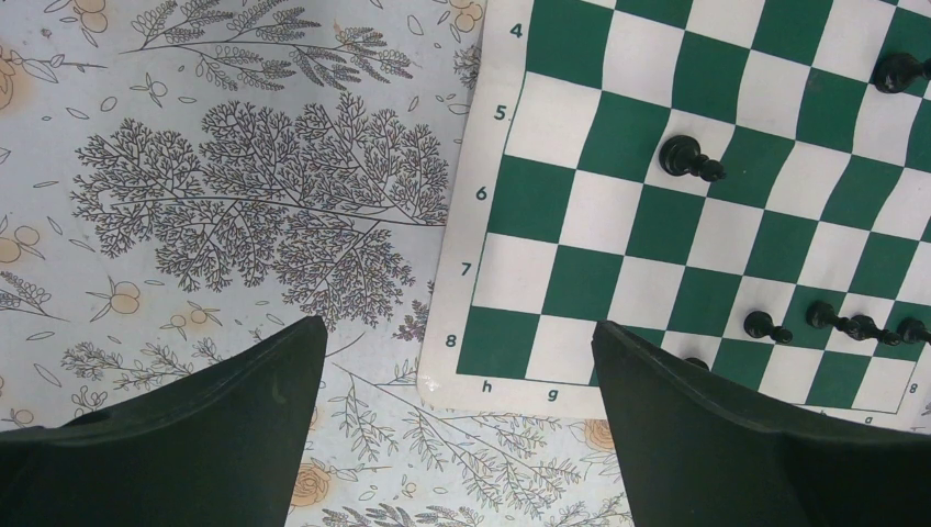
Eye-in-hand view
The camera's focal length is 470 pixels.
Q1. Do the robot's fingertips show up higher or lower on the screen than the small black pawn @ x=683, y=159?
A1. lower

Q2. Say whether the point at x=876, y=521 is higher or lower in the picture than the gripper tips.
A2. lower

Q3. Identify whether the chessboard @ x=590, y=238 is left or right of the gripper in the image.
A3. right

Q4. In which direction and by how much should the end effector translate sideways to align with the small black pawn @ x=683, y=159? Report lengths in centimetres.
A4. right 10.5 cm

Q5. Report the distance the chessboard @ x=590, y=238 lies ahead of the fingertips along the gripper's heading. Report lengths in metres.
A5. 0.082 m

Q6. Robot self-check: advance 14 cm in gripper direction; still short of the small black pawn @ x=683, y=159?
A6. no

